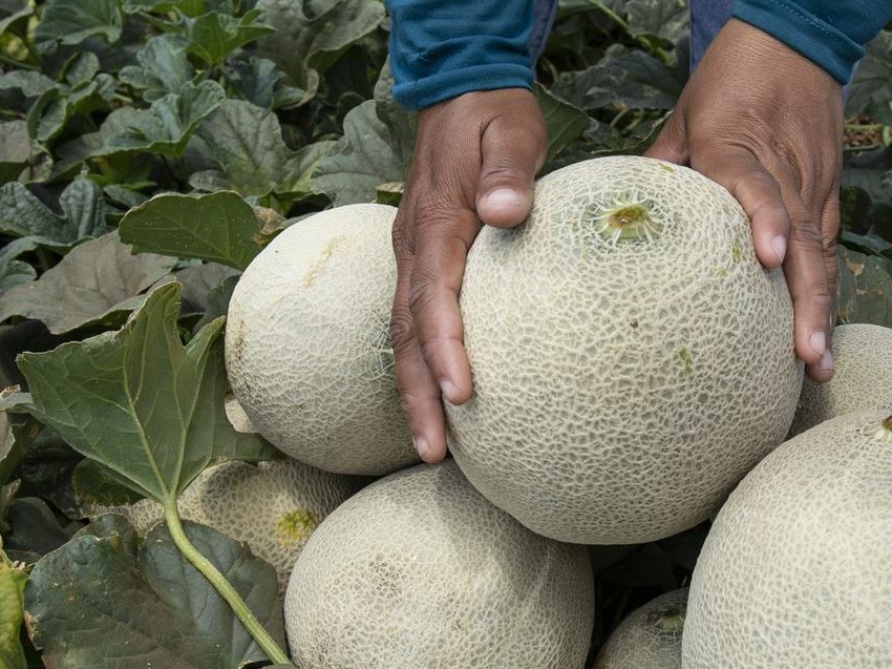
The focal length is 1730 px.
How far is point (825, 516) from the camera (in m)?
0.720
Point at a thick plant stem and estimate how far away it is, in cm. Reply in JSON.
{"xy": [253, 626], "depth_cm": 84.3}
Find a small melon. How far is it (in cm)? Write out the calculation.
Position in the image: (620, 354)
Endpoints: (580, 542), (664, 164)
Apparent size = √((664 - 580)² + (542 - 164)²) = 387 px
Actual size ≈ 16.8 cm
Depth = focal length · actual size / apparent size = 1730 · 16.8 / 387 = 75.1 cm
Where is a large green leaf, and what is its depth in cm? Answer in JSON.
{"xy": [157, 640], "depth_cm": 82.9}
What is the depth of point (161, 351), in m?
0.857
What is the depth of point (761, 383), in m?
0.763
